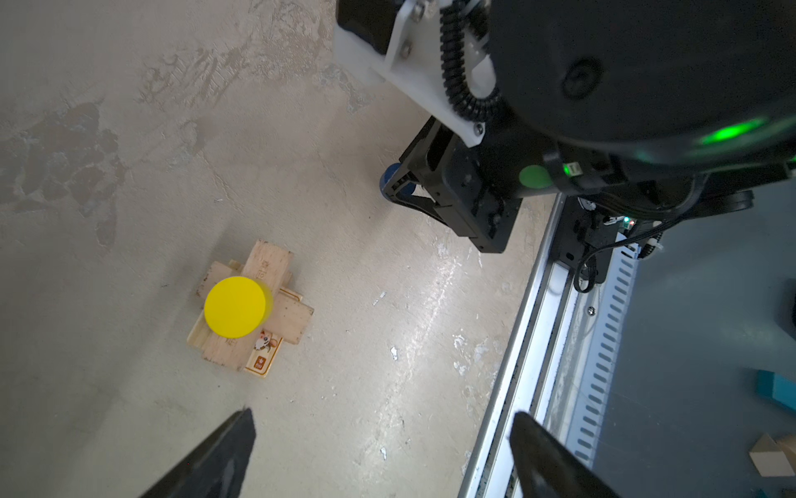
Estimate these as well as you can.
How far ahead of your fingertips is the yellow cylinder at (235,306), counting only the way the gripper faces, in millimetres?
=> 56 millimetres.
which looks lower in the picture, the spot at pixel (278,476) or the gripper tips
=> The spot at pixel (278,476) is lower in the picture.
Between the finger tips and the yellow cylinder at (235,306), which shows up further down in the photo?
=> In the photo, the finger tips appear further down.
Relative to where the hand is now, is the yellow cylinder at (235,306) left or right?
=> It's left for the yellow cylinder at (235,306).
